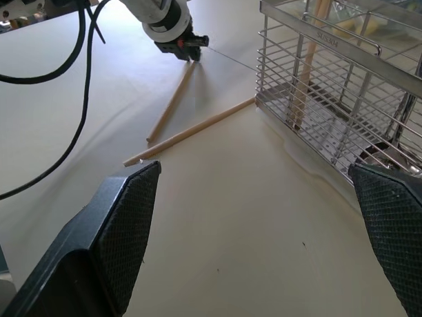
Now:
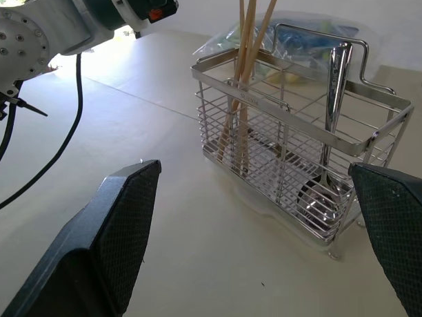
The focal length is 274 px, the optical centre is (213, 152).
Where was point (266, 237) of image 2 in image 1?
[315, 197]
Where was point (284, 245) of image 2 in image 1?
[334, 209]
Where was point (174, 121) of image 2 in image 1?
[226, 66]
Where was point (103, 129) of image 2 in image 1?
[152, 67]
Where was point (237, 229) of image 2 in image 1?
[284, 185]
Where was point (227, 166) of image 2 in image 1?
[280, 119]
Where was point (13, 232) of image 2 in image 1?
[63, 155]
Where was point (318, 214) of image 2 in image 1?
hidden
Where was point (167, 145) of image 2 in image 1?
[216, 90]
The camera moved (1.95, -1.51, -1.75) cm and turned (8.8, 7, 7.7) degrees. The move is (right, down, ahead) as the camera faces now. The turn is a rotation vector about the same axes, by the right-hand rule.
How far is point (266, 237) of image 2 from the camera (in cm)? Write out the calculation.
Same point in image 1: (315, 197)
Lens distortion: small
Corrected for the turn = (315, 197) rotated by (-8.8, -7, -7.7) degrees = (289, 227)
Shift in x = 289 - 266 = 23 px
Pixels from centre = 289 - 213 = 76 px
Depth = (focal length * move right - pixels from centre * move ahead) / shift = (274 * 1.95 - 76 * (-1.75)) / 23 = (534.3 - (-133)) / 23 = 667.3 / 23 = 29.0 cm
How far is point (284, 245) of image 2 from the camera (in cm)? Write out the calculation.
Same point in image 1: (334, 209)
Lens distortion: small
Corrected for the turn = (334, 209) rotated by (-8.8, -7, -7.7) degrees = (309, 236)
Shift in x = 309 - 284 = 25 px
Pixels from centre = 309 - 213 = 96 px
Depth = (focal length * move right - pixels from centre * move ahead) / shift = (274 * 1.95 - 96 * (-1.75)) / 25 = (534.3 - (-168)) / 25 = 702.3 / 25 = 28.1 cm
